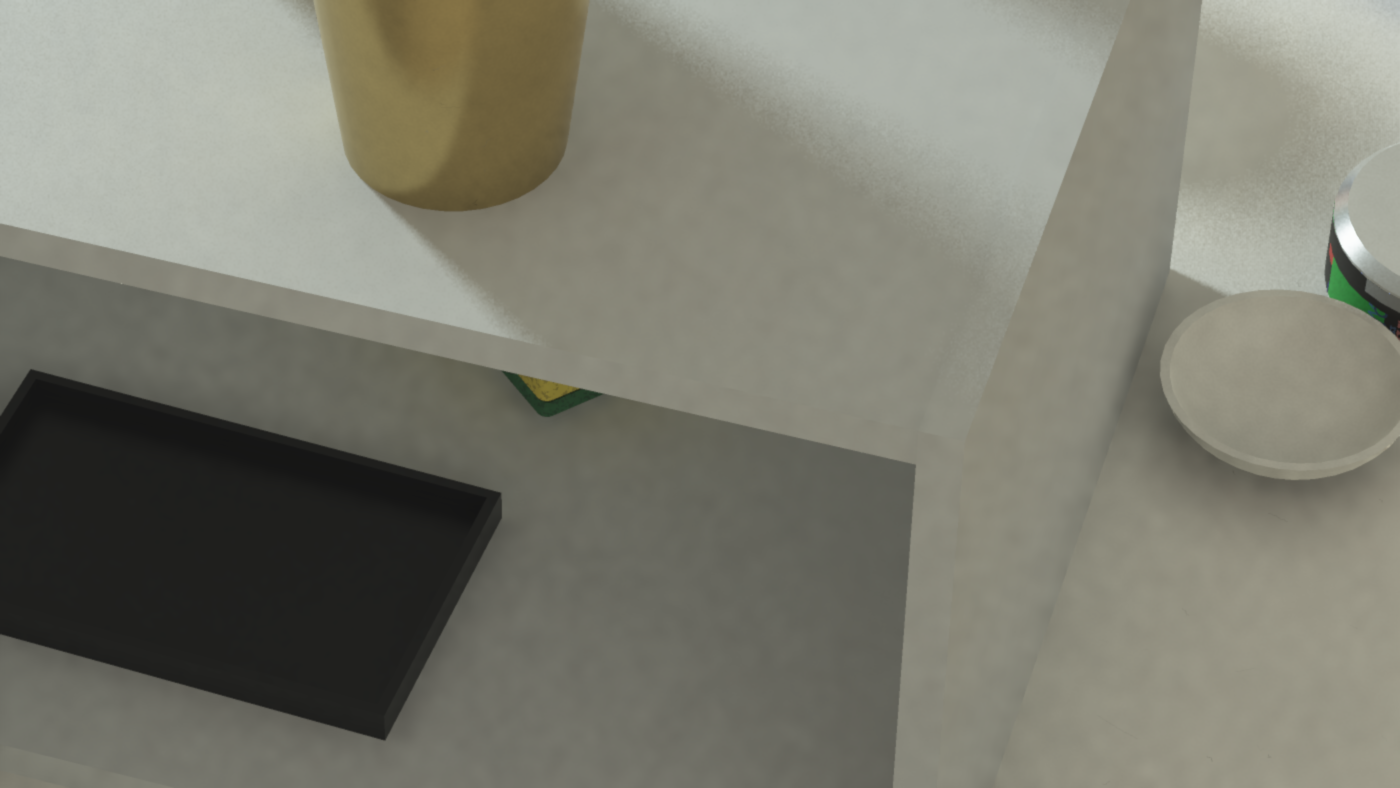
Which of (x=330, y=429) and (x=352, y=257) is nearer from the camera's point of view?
(x=352, y=257)

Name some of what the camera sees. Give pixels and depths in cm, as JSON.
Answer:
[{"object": "tray", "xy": [228, 553], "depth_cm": 141.1}]

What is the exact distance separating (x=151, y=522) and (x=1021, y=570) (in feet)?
0.894

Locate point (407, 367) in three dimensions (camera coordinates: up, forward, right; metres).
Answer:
(0.008, 1.473, -0.091)

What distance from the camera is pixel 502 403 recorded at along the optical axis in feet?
4.800

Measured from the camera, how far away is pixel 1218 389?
4.867ft

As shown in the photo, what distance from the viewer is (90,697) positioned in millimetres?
1373

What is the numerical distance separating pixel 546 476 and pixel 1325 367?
25.1cm

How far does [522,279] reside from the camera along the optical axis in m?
1.198

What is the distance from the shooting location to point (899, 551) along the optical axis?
1421 millimetres

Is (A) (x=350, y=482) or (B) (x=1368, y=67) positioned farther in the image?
(B) (x=1368, y=67)

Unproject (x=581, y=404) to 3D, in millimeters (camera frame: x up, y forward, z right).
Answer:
(-3, 1463, -37)

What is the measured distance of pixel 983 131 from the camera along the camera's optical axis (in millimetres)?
1242

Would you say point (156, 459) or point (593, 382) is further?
point (156, 459)

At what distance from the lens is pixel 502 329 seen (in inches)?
46.65

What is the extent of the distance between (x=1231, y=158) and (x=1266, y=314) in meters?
0.092

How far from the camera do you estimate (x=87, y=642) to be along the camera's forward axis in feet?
4.525

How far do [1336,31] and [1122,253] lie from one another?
256mm
